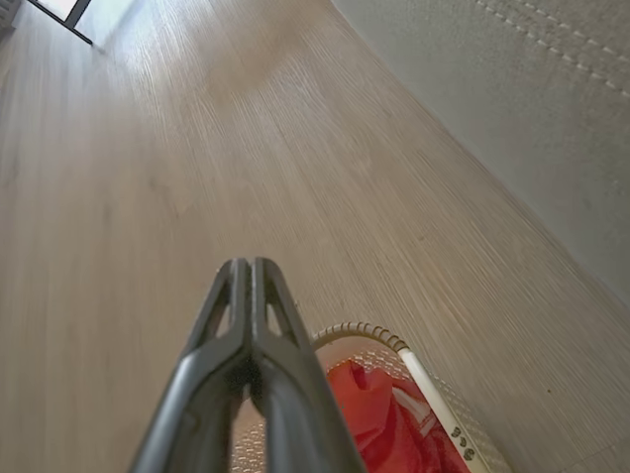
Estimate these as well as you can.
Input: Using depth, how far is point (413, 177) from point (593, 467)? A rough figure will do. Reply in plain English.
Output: The segment joining point (413, 177) and point (593, 467) has a length of 13 inches.
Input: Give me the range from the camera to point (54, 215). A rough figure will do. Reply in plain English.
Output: The range from the camera to point (54, 215) is 50 inches.
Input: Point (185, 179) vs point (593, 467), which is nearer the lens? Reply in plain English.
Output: Between point (593, 467) and point (185, 179), the nearer to the camera turns out to be point (593, 467).
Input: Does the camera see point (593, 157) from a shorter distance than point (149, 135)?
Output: Yep
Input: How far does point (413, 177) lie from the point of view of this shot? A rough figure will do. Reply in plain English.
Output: Measured from the camera, point (413, 177) is 24 inches away.
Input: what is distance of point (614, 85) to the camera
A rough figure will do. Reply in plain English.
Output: The z-distance from the camera to point (614, 85) is 7 inches.
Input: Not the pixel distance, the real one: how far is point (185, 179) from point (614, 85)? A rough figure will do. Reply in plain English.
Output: The actual distance between point (185, 179) and point (614, 85) is close to 32 inches.
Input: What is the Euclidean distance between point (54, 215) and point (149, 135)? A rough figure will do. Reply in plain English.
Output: The Euclidean distance from point (54, 215) to point (149, 135) measures 17 inches.
